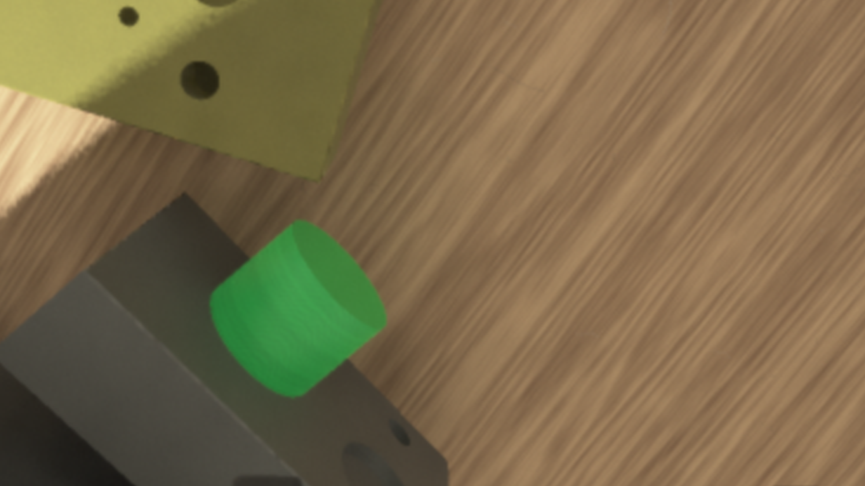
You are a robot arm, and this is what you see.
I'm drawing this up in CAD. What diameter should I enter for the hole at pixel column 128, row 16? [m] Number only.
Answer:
0.004
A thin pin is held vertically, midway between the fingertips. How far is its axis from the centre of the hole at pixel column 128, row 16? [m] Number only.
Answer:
0.104
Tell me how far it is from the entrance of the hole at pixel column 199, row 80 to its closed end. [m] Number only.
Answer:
0.011
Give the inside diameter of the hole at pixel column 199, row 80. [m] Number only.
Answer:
0.008
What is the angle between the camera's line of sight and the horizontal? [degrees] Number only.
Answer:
73
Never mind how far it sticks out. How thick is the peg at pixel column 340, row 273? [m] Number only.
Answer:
0.032
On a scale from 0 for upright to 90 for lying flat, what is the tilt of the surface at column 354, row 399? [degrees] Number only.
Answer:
0
